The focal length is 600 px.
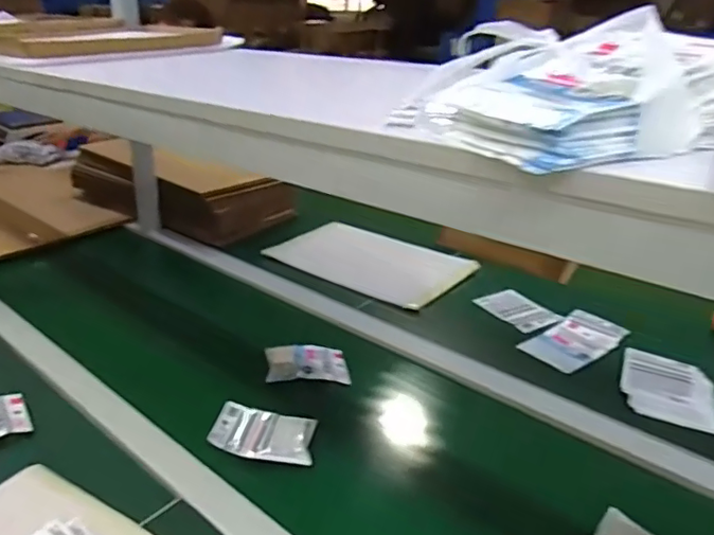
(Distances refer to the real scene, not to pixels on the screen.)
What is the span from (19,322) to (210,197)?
469mm

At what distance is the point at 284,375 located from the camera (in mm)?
921

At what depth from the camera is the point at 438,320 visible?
1109 millimetres

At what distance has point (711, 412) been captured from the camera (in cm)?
89.2

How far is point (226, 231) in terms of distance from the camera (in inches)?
54.06

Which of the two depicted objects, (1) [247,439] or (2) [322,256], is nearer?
(1) [247,439]

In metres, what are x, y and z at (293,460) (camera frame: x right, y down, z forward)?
(-0.081, 0.244, 0.753)

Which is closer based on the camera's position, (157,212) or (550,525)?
(550,525)

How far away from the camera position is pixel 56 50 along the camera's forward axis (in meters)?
0.795

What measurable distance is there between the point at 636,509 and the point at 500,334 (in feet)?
1.230

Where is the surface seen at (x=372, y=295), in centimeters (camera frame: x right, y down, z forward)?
(2.9, 5.7, 124.2)

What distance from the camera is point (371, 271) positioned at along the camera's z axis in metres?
1.266

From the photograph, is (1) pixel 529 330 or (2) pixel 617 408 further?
(1) pixel 529 330

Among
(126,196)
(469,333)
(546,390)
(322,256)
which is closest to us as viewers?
(546,390)

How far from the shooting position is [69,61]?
2.699 feet

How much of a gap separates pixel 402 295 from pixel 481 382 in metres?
0.351

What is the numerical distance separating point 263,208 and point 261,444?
747 mm

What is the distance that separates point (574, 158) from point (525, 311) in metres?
0.825

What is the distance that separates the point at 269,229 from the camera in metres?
1.444

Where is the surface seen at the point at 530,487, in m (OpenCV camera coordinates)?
(0.218, 0.281, 0.786)

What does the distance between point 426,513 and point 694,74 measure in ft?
2.004

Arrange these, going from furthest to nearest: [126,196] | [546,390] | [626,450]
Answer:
[126,196] > [546,390] > [626,450]

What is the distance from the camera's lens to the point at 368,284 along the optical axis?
1258mm
